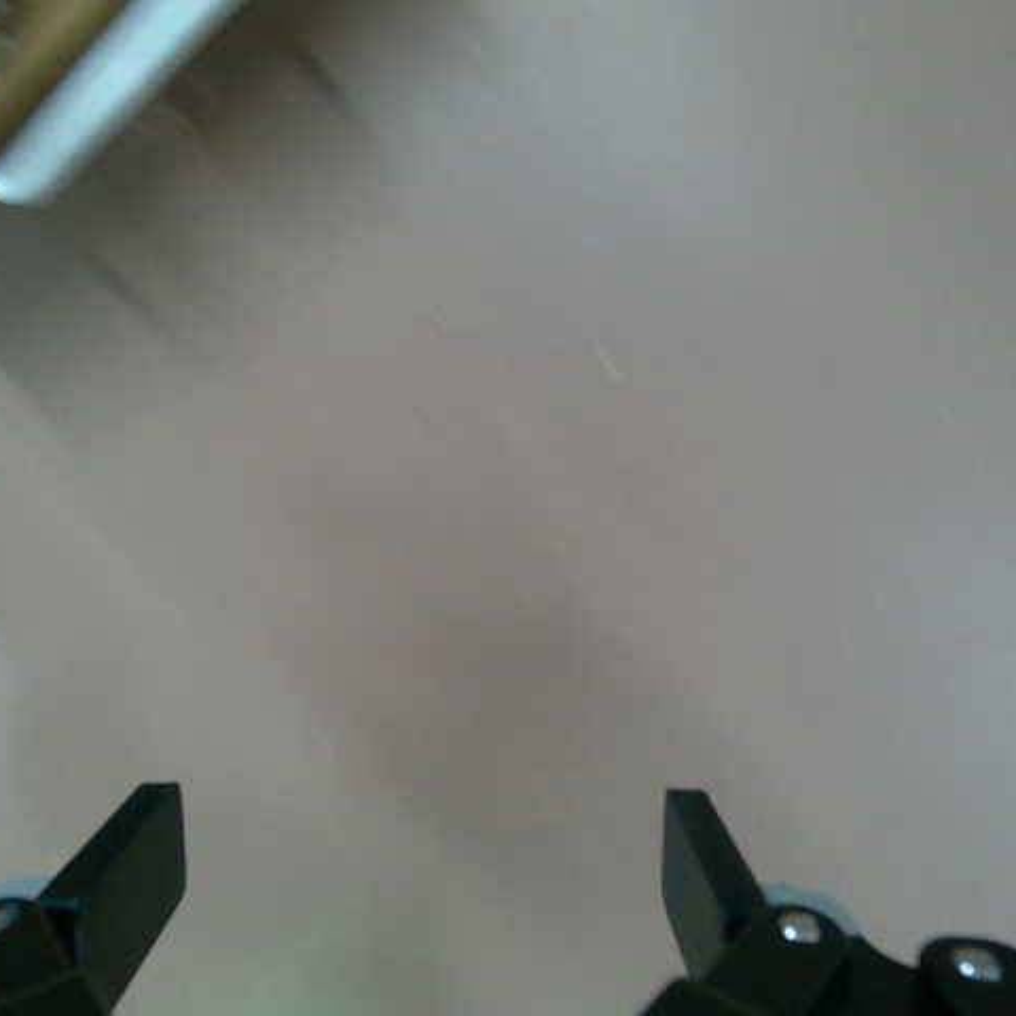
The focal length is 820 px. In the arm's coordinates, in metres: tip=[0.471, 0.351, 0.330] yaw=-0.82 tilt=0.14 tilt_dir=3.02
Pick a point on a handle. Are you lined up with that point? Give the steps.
Handle: at (153, 37)
Going straight down, the gripper lands at: (520, 497)
Gap right in the image ~ -0.125 m
Gap up in the image ~ 0.204 m
Image right, in the arm's axes = (cos(yaw), sin(yaw)) = (cos(-0.82), sin(-0.82)) = (0.682, -0.731)
Image up, in the arm's axes = (-sin(yaw), cos(yaw)) = (0.731, 0.682)
Move = gap right * image right + gap up * image up = -0.125 * (0.682, -0.731) + 0.204 * (0.731, 0.682) = (0.064, 0.231) m
Goal = tip + move = (0.471, 0.351) + (0.064, 0.231) = (0.535, 0.582) m
Distance to move = sqrt(0.064**2 + 0.231**2) = 0.240 m
Lined up (within 0.02 m)? 0.240 >= 0.02, so no
